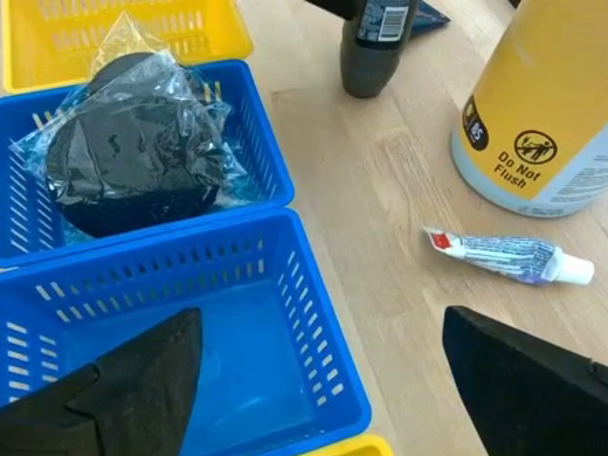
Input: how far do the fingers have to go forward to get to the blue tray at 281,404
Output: Around 9.6cm.
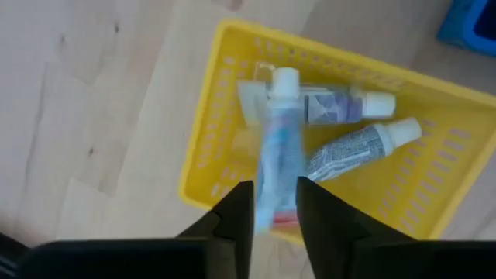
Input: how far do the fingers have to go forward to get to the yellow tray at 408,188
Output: Around 4.7cm.
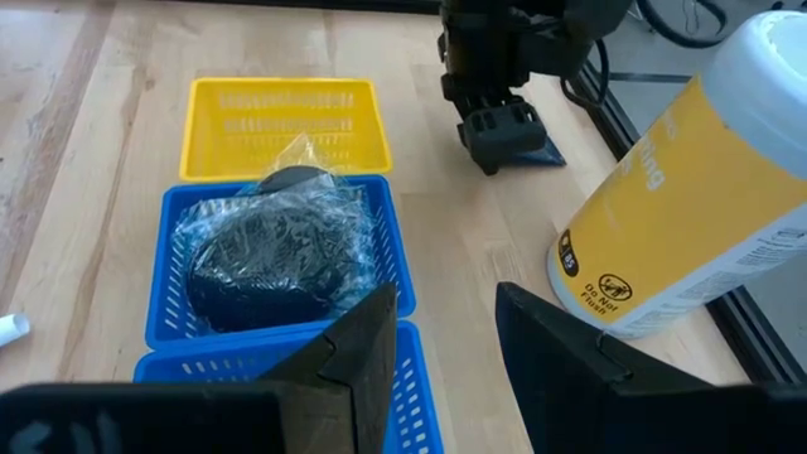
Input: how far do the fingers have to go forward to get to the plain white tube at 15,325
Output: Around 11.2cm.
